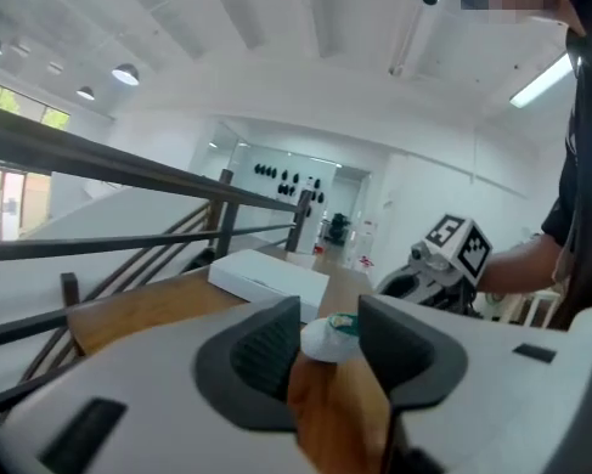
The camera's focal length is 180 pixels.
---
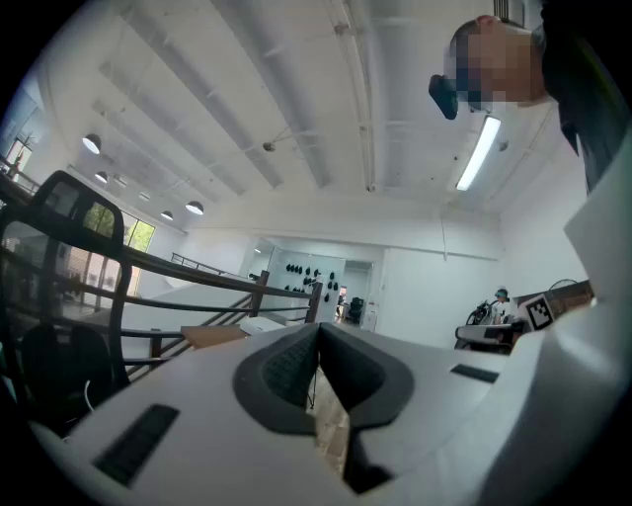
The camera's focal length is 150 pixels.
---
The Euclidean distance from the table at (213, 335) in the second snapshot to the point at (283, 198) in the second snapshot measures 3.9 metres.
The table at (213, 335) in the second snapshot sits 0.6 metres from the camera.
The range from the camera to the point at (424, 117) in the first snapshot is 1.9 metres.
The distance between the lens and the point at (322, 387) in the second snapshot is 1.4 metres.
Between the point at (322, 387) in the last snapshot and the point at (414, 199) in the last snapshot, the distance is 3.7 metres.
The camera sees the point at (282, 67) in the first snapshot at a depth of 2.4 metres.
